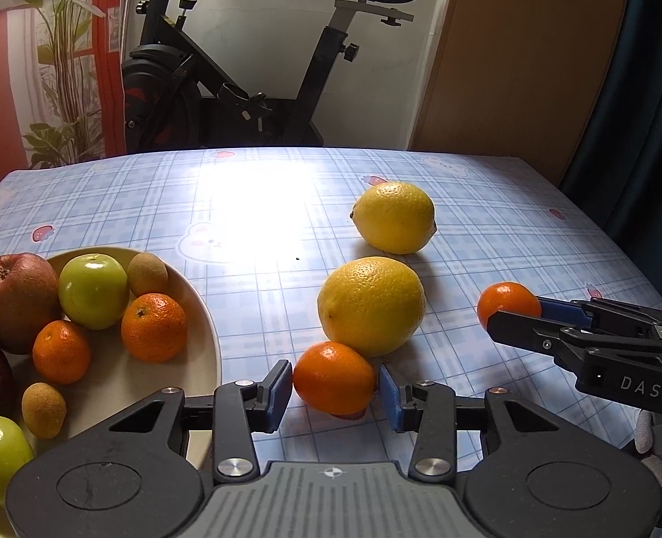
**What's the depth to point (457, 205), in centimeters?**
I'd say 34.3 centimeters.

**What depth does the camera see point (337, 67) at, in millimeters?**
It's roughly 1001 millimeters from the lens.

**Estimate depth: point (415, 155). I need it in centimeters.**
About 43.0 centimeters.

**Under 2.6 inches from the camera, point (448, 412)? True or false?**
false

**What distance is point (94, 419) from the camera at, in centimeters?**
Somewhere near 12.8 centimeters.

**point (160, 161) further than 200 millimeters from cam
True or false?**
true

